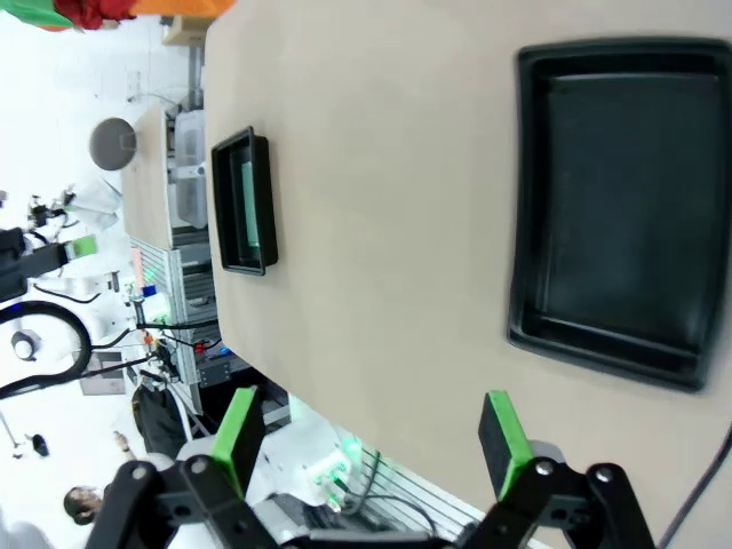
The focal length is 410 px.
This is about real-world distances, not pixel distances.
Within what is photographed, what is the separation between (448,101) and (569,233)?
136mm

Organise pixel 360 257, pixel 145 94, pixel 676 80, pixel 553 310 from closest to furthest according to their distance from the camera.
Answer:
pixel 676 80
pixel 553 310
pixel 360 257
pixel 145 94

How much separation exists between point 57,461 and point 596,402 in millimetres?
3038

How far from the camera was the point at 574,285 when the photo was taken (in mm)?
245

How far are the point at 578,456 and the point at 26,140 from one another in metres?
3.30

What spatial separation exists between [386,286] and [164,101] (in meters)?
3.15

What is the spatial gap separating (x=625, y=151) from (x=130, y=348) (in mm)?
2639

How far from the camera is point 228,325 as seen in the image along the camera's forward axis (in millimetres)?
716

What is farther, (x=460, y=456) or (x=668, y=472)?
(x=460, y=456)

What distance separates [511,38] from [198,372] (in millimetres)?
1771

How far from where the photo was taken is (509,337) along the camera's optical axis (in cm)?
25.4

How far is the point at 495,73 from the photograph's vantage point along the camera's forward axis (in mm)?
253

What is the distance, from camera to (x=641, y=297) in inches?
8.31

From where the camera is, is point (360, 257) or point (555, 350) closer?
point (555, 350)

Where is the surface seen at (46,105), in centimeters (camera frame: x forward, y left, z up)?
(207.0, 228.0, 128.0)

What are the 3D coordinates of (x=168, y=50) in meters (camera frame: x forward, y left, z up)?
(2.598, 1.555, 1.850)

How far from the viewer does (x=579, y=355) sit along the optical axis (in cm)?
22.1

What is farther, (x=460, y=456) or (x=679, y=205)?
(x=460, y=456)

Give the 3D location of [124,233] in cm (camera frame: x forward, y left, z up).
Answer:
(228.2, 153.7, 32.5)

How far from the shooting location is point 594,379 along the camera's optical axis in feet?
0.80

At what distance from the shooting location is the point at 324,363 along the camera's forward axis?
19.37 inches

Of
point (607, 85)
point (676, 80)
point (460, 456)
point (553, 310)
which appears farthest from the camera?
point (460, 456)

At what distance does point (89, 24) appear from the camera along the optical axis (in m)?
1.07
